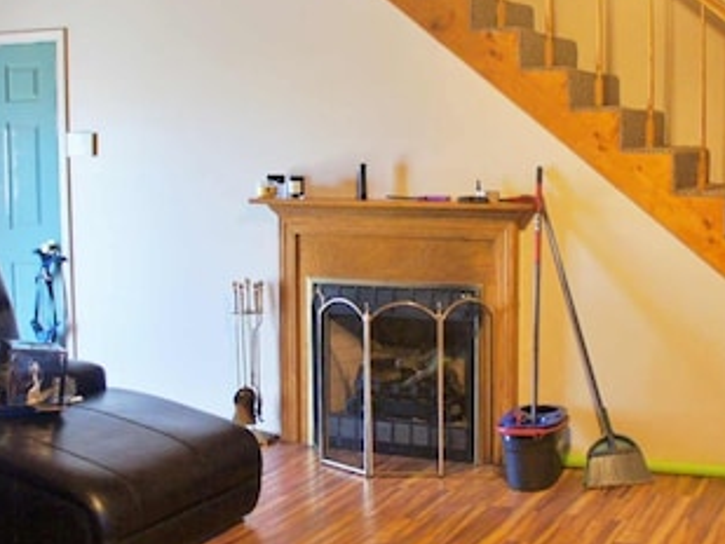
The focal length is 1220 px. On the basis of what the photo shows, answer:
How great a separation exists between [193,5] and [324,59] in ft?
2.50

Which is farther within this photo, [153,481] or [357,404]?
[357,404]

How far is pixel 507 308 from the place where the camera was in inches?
205

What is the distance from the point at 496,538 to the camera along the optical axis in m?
4.36

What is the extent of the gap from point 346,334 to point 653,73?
183cm

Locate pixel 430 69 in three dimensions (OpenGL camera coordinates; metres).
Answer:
(0.30, 0.89, -5.32)

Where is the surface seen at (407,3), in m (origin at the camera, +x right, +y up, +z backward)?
(0.20, 1.18, -5.32)

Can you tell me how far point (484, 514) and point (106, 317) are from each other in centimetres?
253

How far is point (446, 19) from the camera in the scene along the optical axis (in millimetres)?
5228

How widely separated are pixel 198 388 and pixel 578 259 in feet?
6.79

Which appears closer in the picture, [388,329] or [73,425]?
[73,425]

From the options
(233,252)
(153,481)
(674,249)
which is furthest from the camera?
(233,252)

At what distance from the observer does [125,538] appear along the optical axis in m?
3.97

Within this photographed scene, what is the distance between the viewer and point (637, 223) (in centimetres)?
496

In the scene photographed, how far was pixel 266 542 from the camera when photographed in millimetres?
4393

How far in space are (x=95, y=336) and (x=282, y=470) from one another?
1.54m

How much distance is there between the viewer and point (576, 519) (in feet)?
14.8

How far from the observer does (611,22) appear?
220 inches

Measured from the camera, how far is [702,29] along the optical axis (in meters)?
5.13

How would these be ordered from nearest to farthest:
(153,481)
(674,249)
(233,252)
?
(153,481), (674,249), (233,252)

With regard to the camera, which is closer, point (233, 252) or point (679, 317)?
point (679, 317)

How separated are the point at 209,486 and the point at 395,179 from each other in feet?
5.83

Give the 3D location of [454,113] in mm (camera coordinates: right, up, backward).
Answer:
(401, 694, -5294)
